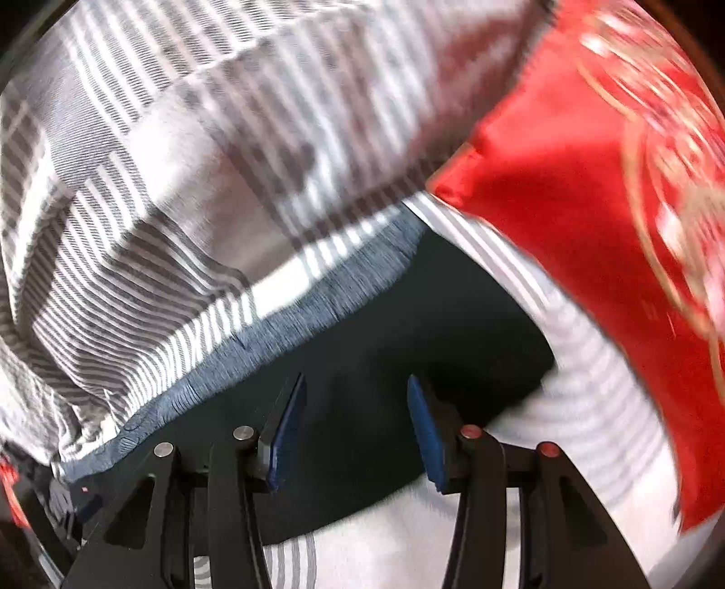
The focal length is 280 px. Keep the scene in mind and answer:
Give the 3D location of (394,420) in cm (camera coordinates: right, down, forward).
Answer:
(2.3, 7.2, 16.6)

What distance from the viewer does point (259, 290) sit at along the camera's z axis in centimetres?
24.7

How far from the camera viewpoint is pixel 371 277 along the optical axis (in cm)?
21.7

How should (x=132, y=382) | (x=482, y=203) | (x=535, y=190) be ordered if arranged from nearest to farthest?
(x=535, y=190) → (x=482, y=203) → (x=132, y=382)

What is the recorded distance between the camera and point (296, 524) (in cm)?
15.6

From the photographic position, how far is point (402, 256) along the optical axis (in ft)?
0.71

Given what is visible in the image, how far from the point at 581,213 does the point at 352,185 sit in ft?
0.54

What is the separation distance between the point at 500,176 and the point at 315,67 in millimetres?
143

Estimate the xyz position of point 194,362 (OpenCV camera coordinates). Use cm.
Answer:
(-16.3, 5.6, 24.2)

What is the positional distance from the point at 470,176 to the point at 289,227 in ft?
0.49

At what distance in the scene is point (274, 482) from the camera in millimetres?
65

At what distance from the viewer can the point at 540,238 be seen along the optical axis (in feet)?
0.54

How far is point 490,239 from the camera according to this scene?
0.20 m

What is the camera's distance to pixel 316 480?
0.17 meters

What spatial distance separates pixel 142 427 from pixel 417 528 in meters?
0.32

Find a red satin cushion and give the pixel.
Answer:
(589, 190)

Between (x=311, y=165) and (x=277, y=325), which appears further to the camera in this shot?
(x=277, y=325)

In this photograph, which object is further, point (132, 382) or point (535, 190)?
point (132, 382)
